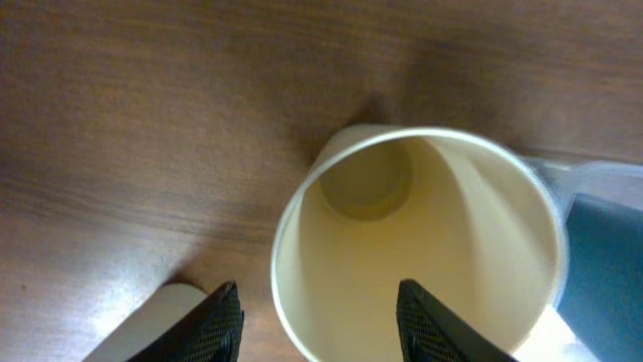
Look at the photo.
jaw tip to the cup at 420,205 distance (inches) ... 6
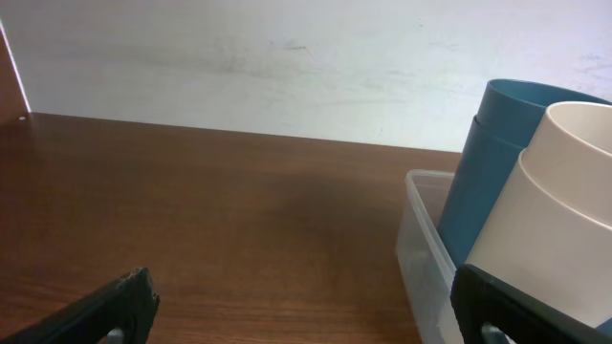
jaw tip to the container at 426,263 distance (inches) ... 8
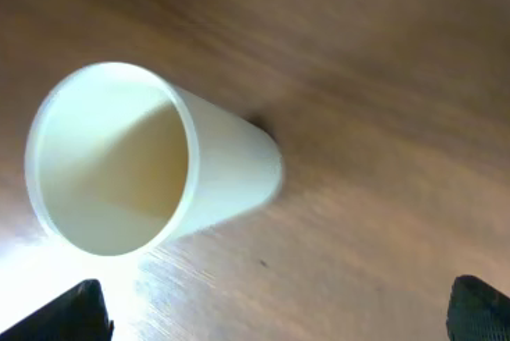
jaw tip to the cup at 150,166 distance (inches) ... 8
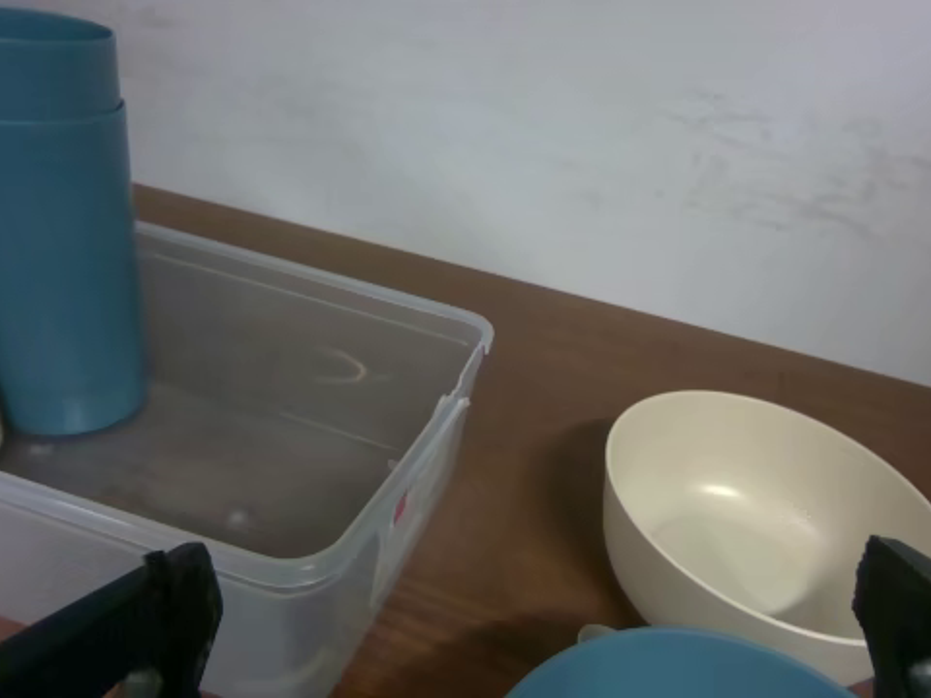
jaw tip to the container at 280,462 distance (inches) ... 12
